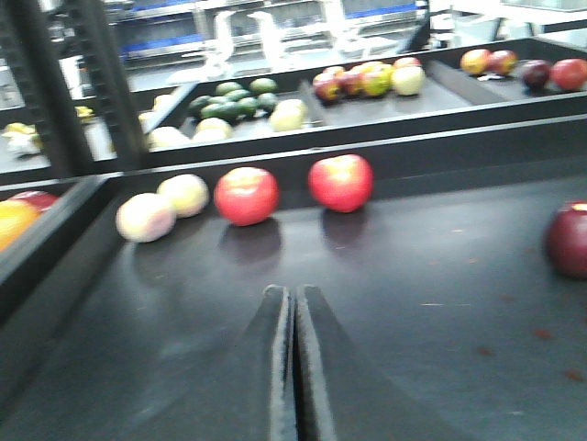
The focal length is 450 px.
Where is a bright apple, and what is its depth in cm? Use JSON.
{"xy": [339, 181], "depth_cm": 70.9}
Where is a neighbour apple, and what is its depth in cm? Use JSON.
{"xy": [247, 195], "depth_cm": 70.8}
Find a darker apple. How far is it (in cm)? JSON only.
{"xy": [570, 242], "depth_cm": 49.7}
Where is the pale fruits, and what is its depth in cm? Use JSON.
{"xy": [146, 216], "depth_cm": 71.3}
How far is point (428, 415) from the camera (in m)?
0.064
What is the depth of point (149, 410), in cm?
43.6
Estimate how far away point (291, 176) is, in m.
0.843
